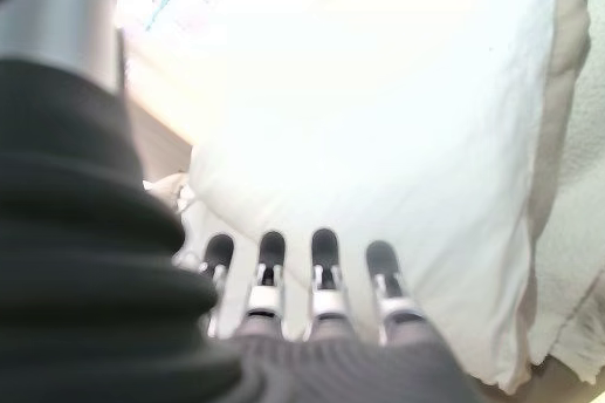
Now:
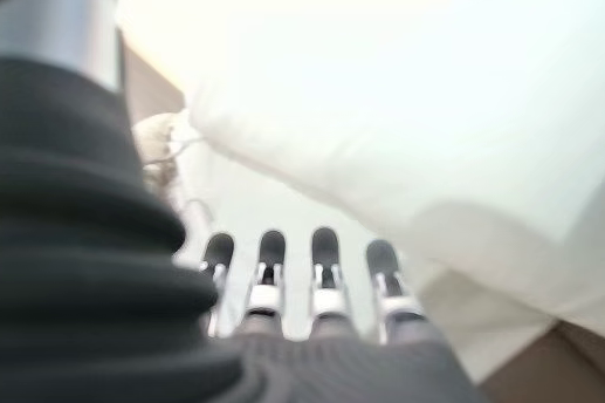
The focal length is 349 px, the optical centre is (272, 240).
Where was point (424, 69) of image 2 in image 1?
[315, 177]
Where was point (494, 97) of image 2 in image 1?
[344, 201]
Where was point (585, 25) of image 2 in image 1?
[389, 158]
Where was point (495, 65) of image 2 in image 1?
[347, 180]
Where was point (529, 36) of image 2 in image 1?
[363, 163]
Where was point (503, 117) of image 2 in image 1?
[347, 215]
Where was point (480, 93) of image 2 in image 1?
[338, 197]
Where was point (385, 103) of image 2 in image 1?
[294, 198]
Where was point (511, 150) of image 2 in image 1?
[350, 236]
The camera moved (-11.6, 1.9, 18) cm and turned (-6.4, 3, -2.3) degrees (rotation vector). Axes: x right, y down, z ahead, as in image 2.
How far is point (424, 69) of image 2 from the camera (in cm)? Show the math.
Match in image 1: (315, 177)
Lens distortion: small
Without the rotation = (315, 177) rotated by (6.4, -3, 2.3) degrees = (301, 138)
Shift in x = 301 - 424 = -123 px
Pixels from centre = 301 - 272 = 29 px
Depth = (focal length * move right - pixels from centre * move ahead) / shift = (349 * (-11.6) - 29 * 18) / (-123) = (-4048.4 - 522) / (-123) = -4570.4 / (-123) = 37.2 cm
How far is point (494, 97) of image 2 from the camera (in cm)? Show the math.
Match in image 1: (344, 201)
Lens distortion: small
Without the rotation = (344, 201) rotated by (6.4, -3, 2.3) degrees = (329, 164)
Shift in x = 329 - 494 = -165 px
Pixels from centre = 329 - 272 = 57 px
Depth = (focal length * move right - pixels from centre * move ahead) / shift = (349 * (-11.6) - 57 * 18) / (-165) = (-4048.4 - 1026) / (-165) = -5074.4 / (-165) = 30.8 cm
